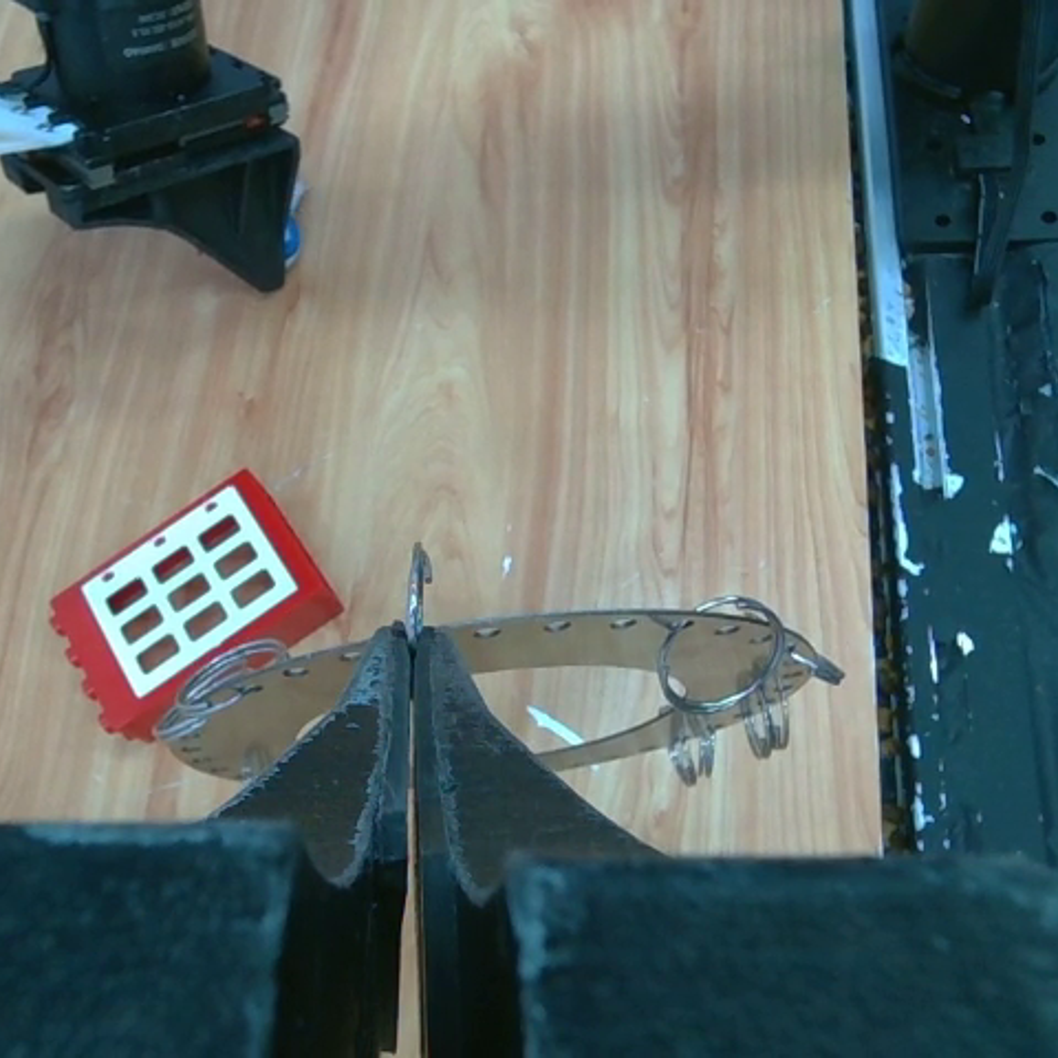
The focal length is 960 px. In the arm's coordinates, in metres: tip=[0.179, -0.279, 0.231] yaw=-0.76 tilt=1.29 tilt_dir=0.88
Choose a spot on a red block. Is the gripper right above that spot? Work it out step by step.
Red block: at (214, 585)
Going straight down, the gripper lands at: (548, 812)
Error right in the image: about -0.121 m
Error up in the image: about 0.082 m
Image right, in the arm's axes = (cos(yaw), sin(yaw)) = (cos(-0.76), sin(-0.76)) = (0.725, -0.689)
Image up, in the arm's axes = (-sin(yaw), cos(yaw)) = (0.689, 0.725)
Move = error right * image right + error up * image up = -0.121 * (0.725, -0.689) + 0.082 * (0.689, 0.725) = (-0.031, 0.143) m
Goal = tip + move = (0.179, -0.279) + (-0.031, 0.143) = (0.148, -0.136) m
Distance to move = sqrt((-0.031)^2 + 0.143^2) = 0.146 m
Lined up (within 0.02 m)? 0.146 >= 0.02, so no
